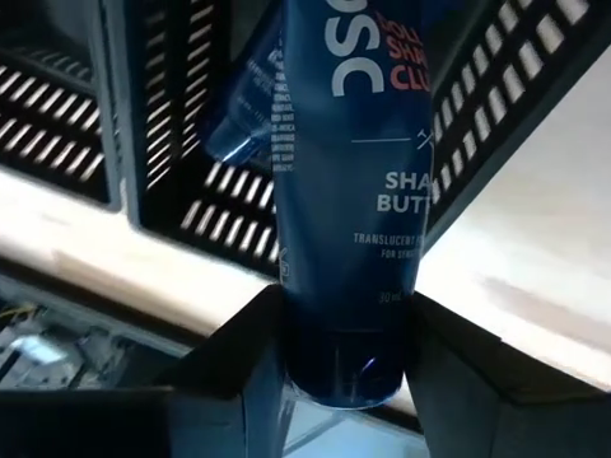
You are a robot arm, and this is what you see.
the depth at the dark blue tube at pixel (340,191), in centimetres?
Roughly 8.0 centimetres from the viewpoint.
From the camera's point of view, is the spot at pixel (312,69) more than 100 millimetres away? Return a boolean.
False
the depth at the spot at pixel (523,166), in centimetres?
Close to 16.9 centimetres.
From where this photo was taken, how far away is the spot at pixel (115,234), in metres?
Estimated at 0.288 metres.
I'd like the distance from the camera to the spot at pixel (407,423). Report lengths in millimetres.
It's about 371 millimetres away.
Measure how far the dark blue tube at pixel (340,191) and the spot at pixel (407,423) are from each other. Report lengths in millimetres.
~355 millimetres
